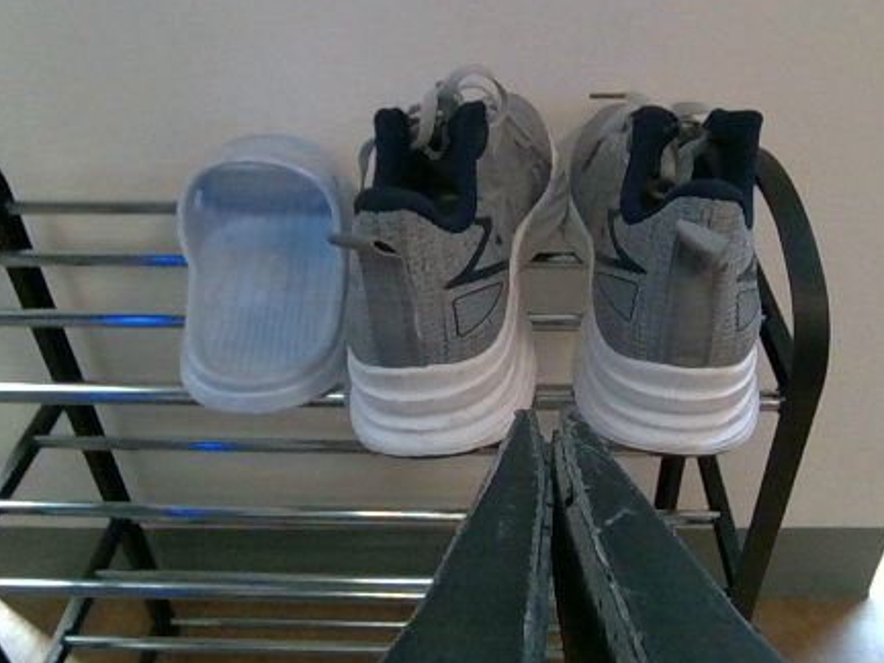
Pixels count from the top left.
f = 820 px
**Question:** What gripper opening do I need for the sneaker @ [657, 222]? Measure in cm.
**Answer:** 6.5

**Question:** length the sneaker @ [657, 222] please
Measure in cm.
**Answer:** 14.9

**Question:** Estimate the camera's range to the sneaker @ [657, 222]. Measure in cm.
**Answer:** 29.8

